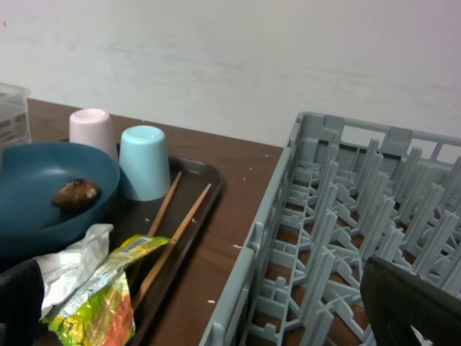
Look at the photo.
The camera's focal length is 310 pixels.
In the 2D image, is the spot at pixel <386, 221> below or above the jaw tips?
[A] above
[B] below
A
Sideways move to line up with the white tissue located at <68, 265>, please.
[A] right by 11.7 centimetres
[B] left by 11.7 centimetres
B
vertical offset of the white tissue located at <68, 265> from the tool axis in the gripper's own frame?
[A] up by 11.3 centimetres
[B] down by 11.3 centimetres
B
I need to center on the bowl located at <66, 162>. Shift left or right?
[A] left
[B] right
A
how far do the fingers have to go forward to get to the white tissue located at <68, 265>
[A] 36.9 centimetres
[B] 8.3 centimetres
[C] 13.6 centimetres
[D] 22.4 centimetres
C
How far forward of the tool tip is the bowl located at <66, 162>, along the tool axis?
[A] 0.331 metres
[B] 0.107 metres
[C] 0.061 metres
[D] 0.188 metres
A
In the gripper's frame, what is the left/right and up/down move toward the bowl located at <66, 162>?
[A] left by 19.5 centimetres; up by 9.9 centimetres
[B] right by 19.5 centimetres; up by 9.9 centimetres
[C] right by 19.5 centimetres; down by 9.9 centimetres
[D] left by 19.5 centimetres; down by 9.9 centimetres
D
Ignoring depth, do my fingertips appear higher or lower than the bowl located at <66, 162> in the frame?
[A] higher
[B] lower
B
